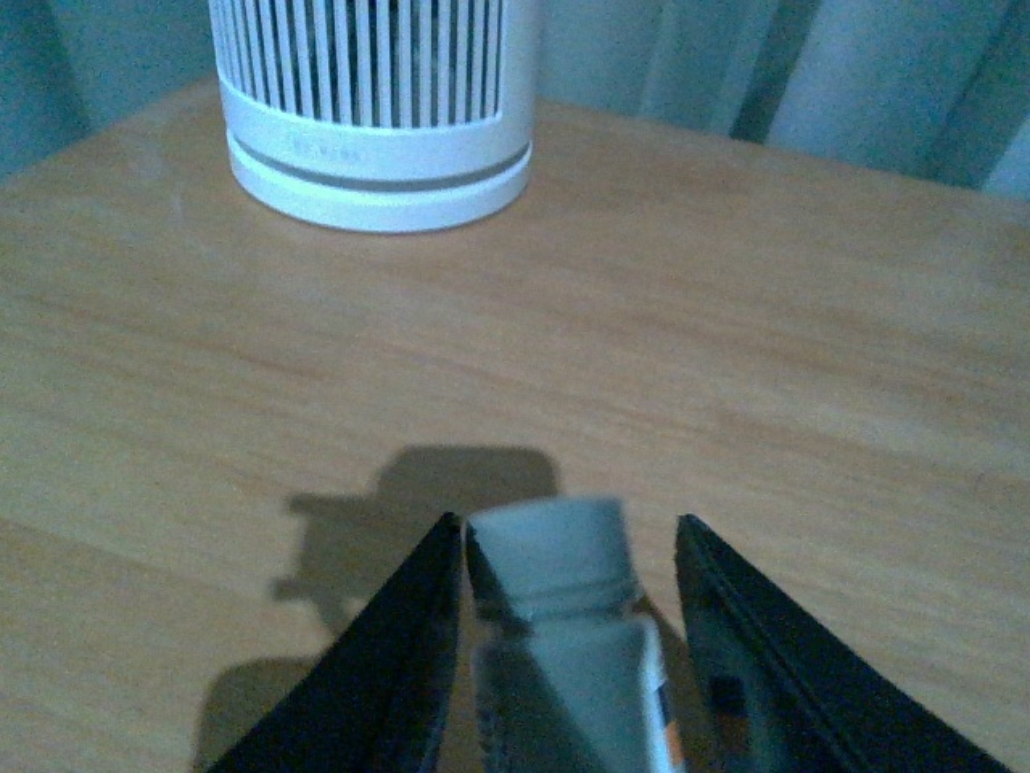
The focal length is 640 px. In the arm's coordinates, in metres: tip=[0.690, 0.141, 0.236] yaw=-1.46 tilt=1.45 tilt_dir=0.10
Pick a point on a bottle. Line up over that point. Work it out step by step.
Bottle: at (556, 630)
Going straight down, the gripper lands at: (565, 538)
Offset right in the picture: about -0.003 m
Offset up in the picture: about -0.018 m
Picture right, in the arm's axes = (cos(yaw), sin(yaw)) = (cos(-1.46), sin(-1.46)) = (0.111, -0.994)
Picture up, in the arm's axes = (-sin(yaw), cos(yaw)) = (0.994, 0.111)
Move = offset right * picture right + offset up * picture up = -0.003 * (0.111, -0.994) + (-0.018) * (0.994, 0.111) = (-0.018, 0.001) m
Goal = tip + move = (0.690, 0.141) + (-0.018, 0.001) = (0.672, 0.142) m
Distance to move = sqrt((-0.018)^2 + 0.001^2) = 0.018 m
Lined up to begin with (within 0.02 m)? 0.018 < 0.02, so yes
